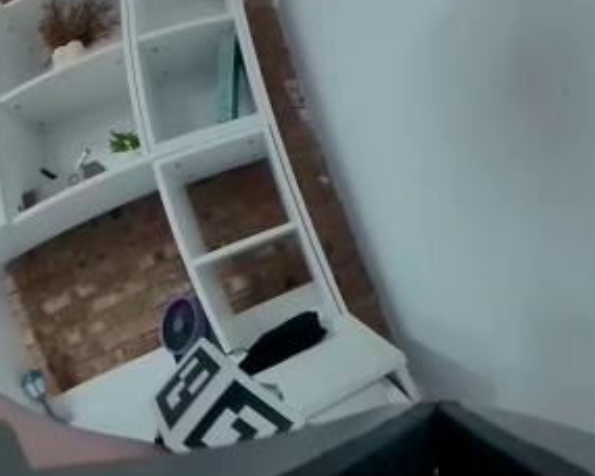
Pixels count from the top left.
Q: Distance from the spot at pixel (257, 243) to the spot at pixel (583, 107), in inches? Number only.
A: 28.8
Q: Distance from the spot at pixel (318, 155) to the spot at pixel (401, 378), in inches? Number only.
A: 32.2
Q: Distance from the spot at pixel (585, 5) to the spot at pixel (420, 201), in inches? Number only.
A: 17.0
